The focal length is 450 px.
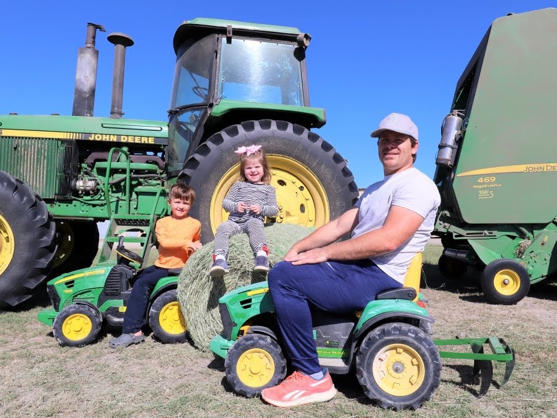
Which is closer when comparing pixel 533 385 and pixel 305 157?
pixel 533 385

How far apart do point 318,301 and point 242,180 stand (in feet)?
5.36

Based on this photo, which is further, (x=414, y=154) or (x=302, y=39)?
(x=302, y=39)

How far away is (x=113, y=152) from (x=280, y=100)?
1956mm

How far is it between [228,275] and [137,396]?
3.22 ft

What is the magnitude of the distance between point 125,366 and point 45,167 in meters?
3.06

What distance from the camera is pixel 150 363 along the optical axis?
2.85 metres

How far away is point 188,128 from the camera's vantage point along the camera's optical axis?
4.78 metres

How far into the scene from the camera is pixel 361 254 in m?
2.16

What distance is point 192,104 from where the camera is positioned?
15.7ft

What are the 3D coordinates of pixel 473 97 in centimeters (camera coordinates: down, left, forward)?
(-124, -218, 487)

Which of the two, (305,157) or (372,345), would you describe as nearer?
(372,345)

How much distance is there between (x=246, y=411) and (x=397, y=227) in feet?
3.64

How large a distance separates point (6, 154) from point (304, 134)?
10.8ft

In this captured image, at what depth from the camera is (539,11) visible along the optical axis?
187 inches

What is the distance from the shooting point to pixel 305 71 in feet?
15.7

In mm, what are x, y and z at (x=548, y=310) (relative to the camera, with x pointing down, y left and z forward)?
(968, -2566, 4103)

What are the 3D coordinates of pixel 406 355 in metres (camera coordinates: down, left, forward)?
(0.69, -0.61, 2.10)

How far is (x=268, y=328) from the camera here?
2437mm

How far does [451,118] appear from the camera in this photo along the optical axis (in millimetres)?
4969

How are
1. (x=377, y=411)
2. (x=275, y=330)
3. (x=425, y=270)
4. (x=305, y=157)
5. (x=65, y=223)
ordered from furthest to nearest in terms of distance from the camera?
(x=425, y=270), (x=65, y=223), (x=305, y=157), (x=275, y=330), (x=377, y=411)

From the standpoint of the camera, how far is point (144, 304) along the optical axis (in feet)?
10.9

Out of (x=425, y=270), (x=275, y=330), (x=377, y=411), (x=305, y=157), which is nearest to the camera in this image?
(x=377, y=411)
